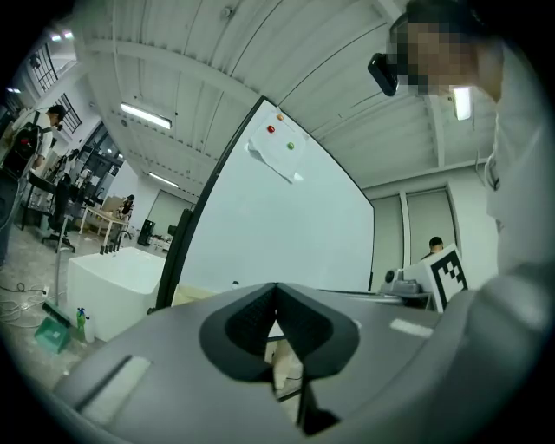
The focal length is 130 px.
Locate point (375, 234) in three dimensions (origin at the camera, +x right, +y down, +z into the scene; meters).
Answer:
(1.550, 0.212, 1.783)

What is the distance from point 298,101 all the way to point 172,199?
5793 millimetres

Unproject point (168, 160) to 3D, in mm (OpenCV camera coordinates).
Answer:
(-2882, -1612, 2714)

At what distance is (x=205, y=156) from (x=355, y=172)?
2.842 m

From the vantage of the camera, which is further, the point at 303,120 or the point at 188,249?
the point at 303,120

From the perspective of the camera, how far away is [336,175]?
1.965 ft

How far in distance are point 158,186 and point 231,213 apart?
610.0 centimetres

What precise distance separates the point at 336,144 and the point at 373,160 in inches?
24.47

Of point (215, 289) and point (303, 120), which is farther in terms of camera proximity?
point (303, 120)

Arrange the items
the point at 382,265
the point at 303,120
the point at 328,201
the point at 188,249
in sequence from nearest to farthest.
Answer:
the point at 188,249 → the point at 328,201 → the point at 303,120 → the point at 382,265

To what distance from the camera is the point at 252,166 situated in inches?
13.49

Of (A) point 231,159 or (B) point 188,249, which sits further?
(A) point 231,159

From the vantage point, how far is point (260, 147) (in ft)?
1.182

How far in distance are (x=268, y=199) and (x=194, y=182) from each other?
173.48 inches

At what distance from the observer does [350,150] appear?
5.041ft

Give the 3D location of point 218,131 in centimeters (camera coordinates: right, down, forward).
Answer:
(-93.4, -143.1, 173.7)

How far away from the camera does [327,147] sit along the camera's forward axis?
64.08 inches

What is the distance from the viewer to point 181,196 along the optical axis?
15.660 ft

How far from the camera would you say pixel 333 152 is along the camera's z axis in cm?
166.3

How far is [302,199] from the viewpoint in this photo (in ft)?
1.438

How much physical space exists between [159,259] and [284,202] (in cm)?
201.5

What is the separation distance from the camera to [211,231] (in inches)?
10.63

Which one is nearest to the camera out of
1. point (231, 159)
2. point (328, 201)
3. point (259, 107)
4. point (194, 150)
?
point (231, 159)
